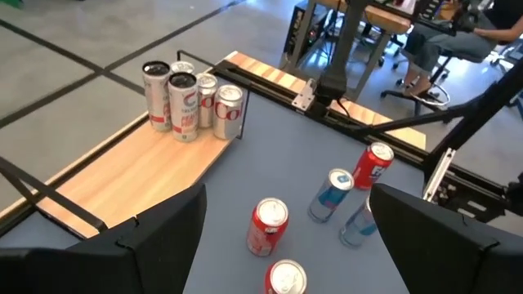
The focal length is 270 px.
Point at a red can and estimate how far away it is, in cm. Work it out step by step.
Pixel: (377, 158)
Edge pixels: (360, 157), (381, 174)
Size in pixels = √((381 − 360)² + (174 − 157)²) = 27 px
True size ≈ 6.3 cm
Depth = focal length × true size ÷ size in pixels = 270 × 6.3 ÷ 27 = 63.0 cm
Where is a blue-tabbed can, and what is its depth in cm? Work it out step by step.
Pixel: (338, 184)
Edge pixels: (320, 189), (341, 202)
Size in pixels = √((341 − 320)² + (202 − 189)²) = 25 px
True size ≈ 4.8 cm
Depth = focal length × true size ÷ size in pixels = 270 × 4.8 ÷ 25 = 51.8 cm
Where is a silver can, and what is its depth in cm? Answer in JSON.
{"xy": [155, 69], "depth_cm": 53.3}
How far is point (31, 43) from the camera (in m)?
2.148
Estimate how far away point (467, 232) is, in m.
0.064
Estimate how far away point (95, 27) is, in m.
2.521
